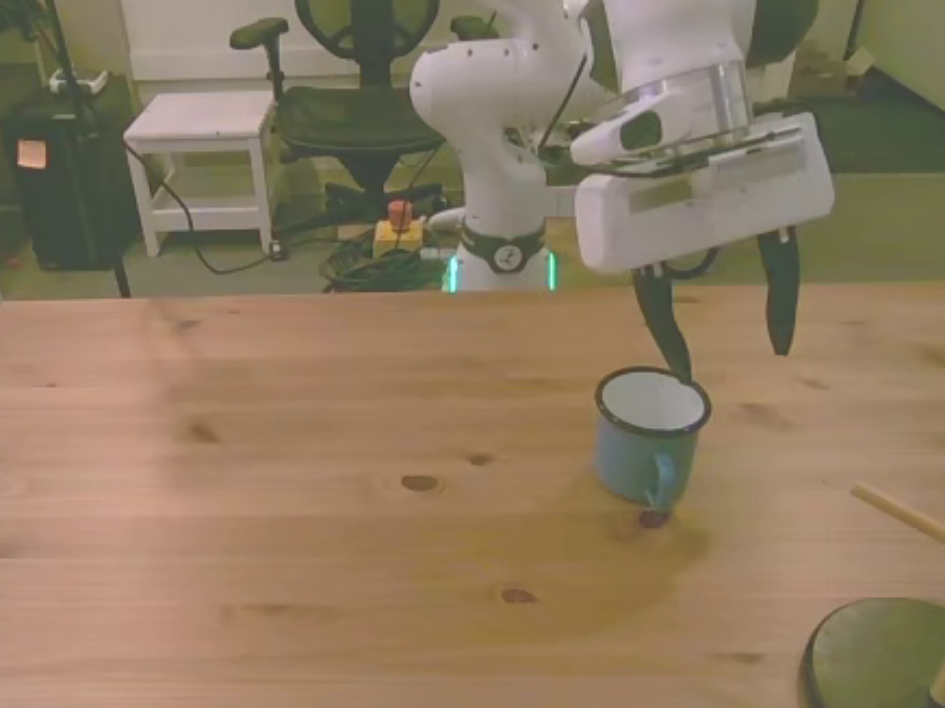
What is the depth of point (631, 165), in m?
0.607
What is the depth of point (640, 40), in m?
0.610
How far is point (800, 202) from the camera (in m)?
0.644
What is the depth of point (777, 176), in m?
0.639
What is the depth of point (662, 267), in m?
0.635
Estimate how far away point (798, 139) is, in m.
0.640
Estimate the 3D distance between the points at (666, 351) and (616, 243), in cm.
10.1
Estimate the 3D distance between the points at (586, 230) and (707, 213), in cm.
9.1
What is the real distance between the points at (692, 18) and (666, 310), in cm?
20.5
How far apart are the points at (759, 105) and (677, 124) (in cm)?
9.4
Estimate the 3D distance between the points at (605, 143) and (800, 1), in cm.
21.1
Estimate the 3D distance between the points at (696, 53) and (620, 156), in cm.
8.6
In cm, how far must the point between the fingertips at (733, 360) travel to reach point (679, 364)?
5.1
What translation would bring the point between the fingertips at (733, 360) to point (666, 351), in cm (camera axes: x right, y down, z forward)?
-5.4, -0.7, -0.6
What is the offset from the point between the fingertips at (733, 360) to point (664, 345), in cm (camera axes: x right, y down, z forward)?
-5.6, -1.2, -0.7
